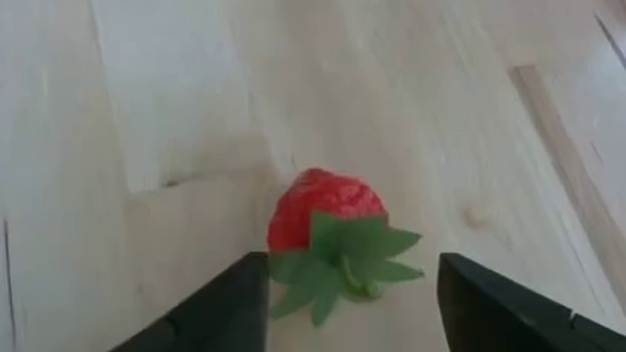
Depth reading at the strawberry at column 325, row 216? -> 4.7 inches
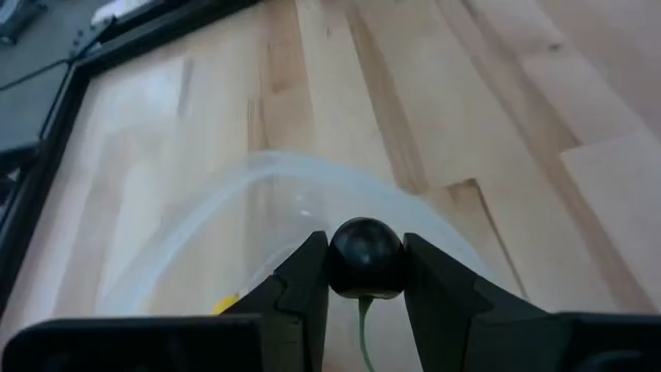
Depth reading at point column 93, row 74? -> 15.8 inches
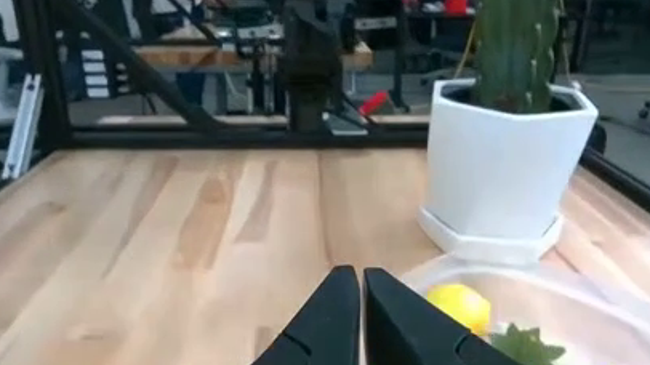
Depth reading at point column 633, row 210? -> 22.2 inches
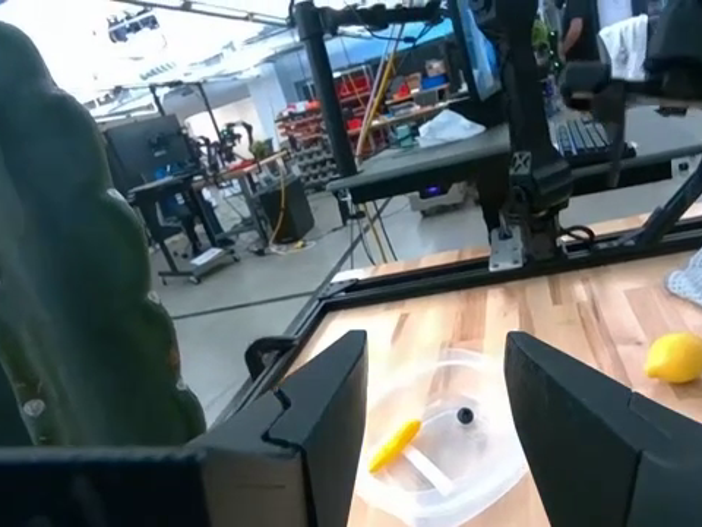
Depth reading at point column 531, row 290? -> 25.7 inches
